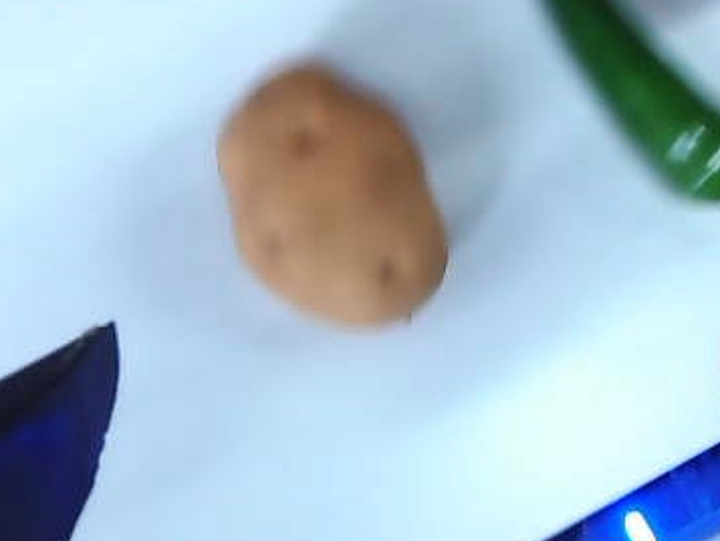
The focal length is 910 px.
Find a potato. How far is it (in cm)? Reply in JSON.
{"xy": [337, 225], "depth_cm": 26.3}
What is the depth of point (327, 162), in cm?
26.7
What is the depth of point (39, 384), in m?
0.090
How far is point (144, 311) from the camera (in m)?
0.335
